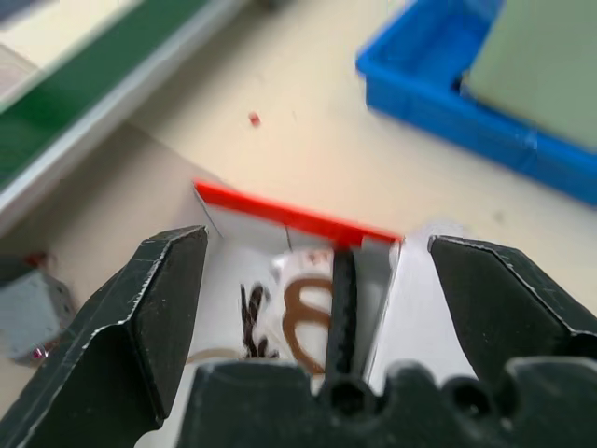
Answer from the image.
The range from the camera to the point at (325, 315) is 8.8in.
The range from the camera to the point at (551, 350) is 2.4in.
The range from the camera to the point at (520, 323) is 2.7in.
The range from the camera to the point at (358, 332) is 8.9in.
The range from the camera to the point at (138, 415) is 2.5in.
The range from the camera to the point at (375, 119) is 15.1in.
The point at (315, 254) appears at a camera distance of 10.0in.
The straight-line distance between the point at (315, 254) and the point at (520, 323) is 7.4in.
